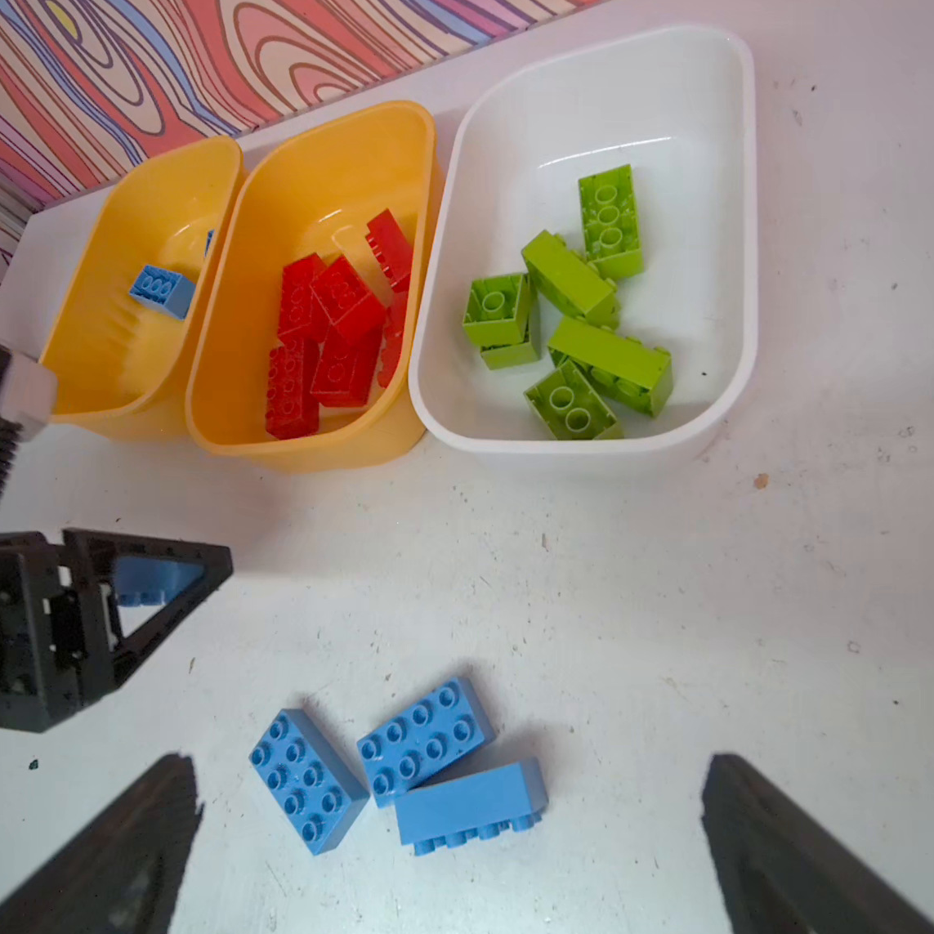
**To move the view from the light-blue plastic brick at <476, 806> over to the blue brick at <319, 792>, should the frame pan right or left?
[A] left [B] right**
[A] left

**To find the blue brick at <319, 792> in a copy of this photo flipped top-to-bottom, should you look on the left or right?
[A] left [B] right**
[A] left

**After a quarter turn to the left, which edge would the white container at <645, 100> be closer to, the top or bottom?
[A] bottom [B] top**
[B] top

